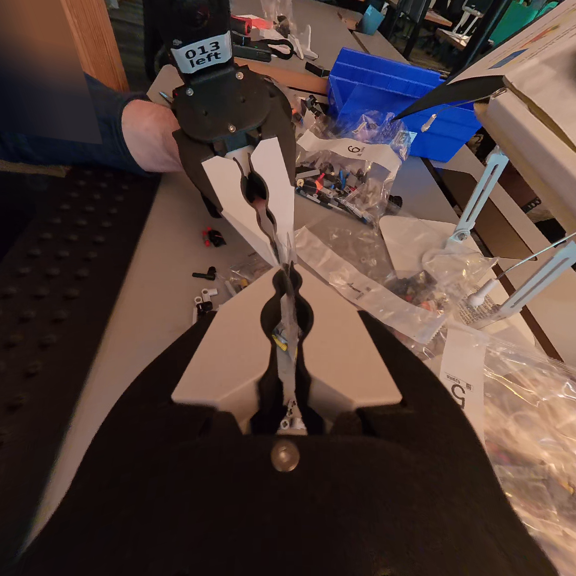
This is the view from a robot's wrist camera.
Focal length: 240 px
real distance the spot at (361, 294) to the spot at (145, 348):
23 cm
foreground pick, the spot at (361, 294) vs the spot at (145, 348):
the spot at (145, 348)
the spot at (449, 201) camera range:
47 cm
